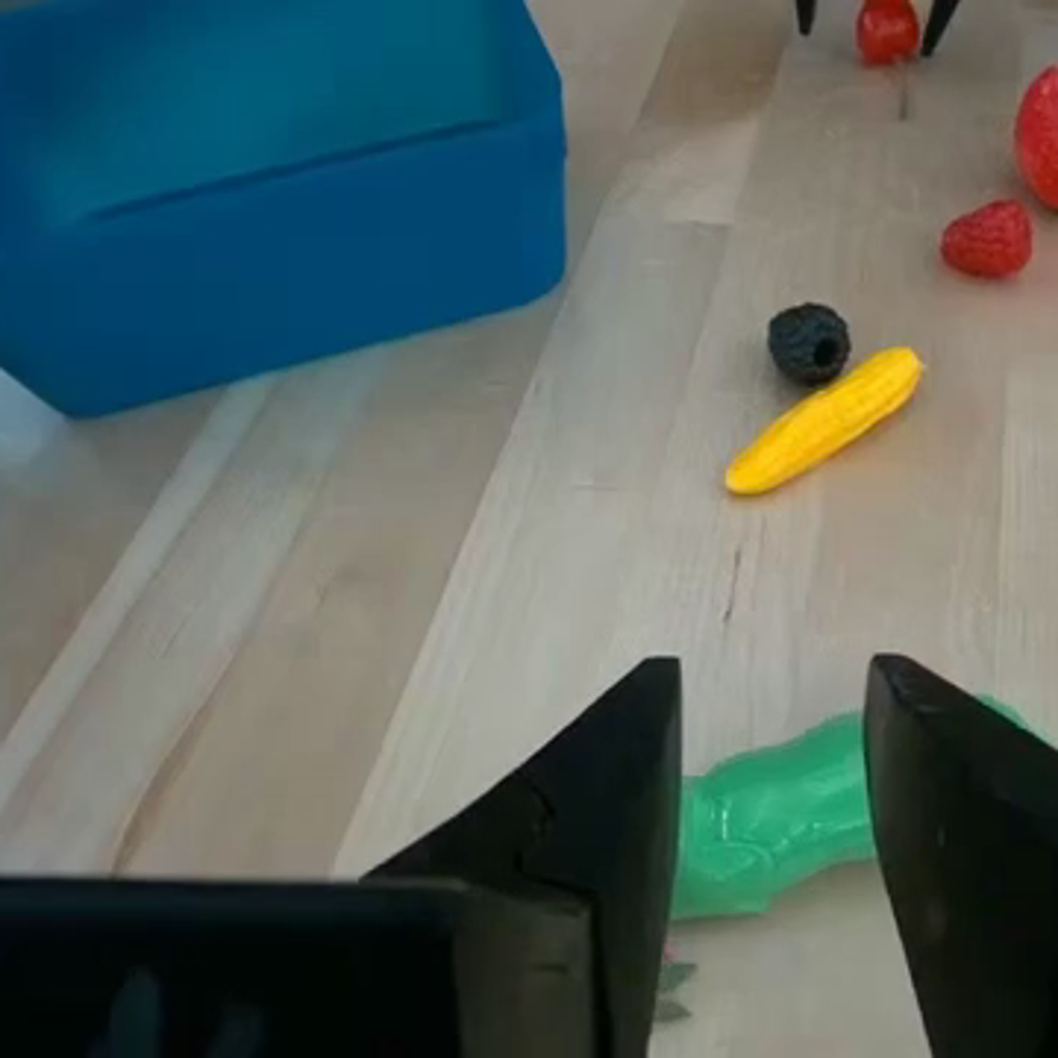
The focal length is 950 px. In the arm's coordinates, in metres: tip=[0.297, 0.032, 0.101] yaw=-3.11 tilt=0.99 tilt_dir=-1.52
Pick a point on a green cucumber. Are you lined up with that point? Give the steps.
Green cucumber: pixel (789, 824)
Where the gripper would land, going straight down: (740, 944)
Offset right in the picture ≈ 0.010 m
Offset up in the picture ≈ 0.016 m
Picture right, in the arm's axes = (cos(yaw), sin(yaw)) = (cos(-3.11), sin(-3.11)) = (-1.000, -0.032)
Picture up, in the arm's axes = (-sin(yaw), cos(yaw)) = (0.032, -1.000)
Move = offset right * picture right + offset up * picture up = 0.010 * (-1.000, -0.032) + 0.016 * (0.032, -1.000) = (-0.009, -0.016) m
Target = tip + move = (0.297, 0.032) + (-0.009, -0.016) = (0.288, 0.016) m
Distance to move = sqrt((-0.009)^2 + (-0.016)^2) = 0.018 m
Lined up (within 0.02 m)? 0.018 < 0.02, so yes
